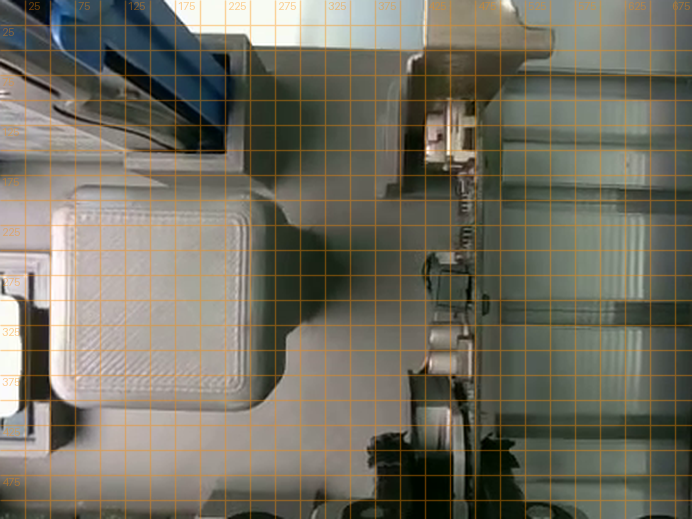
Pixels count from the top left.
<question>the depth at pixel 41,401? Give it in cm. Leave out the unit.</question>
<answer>22.0</answer>
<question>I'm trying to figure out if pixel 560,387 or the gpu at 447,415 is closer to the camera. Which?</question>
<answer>gpu at 447,415</answer>
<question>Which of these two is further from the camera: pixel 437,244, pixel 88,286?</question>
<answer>pixel 437,244</answer>
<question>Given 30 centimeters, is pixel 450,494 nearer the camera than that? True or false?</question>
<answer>true</answer>
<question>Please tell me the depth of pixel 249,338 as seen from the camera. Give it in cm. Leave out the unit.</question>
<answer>8.4</answer>
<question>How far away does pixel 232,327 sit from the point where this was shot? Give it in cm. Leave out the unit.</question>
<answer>8.3</answer>
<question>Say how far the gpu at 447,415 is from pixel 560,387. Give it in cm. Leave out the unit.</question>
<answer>9.6</answer>
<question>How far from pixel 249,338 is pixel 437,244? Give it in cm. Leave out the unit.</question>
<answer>14.3</answer>
